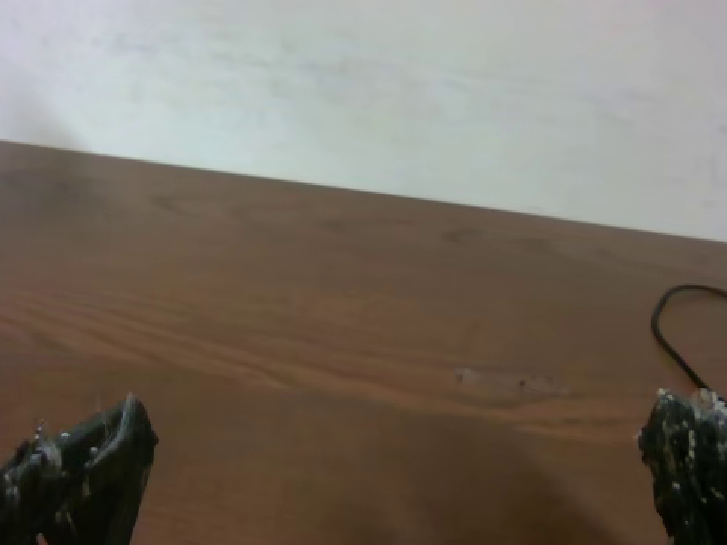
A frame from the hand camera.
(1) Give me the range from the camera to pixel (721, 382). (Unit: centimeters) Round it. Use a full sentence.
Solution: The distance from the camera to pixel (721, 382) is 36 cm.
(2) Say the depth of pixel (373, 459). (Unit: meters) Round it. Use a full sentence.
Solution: Relative to the camera, pixel (373, 459) sits at a depth of 0.29 m.
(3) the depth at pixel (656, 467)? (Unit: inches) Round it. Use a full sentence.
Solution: Pixel (656, 467) appears at a camera distance of 3 in.
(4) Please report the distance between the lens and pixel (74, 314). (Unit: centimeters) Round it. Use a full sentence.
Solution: The estimated depth of pixel (74, 314) from the camera is 39 cm.
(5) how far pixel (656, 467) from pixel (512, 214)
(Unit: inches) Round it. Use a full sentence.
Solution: Pixel (656, 467) and pixel (512, 214) are 21 in apart.
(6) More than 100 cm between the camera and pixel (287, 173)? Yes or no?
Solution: no
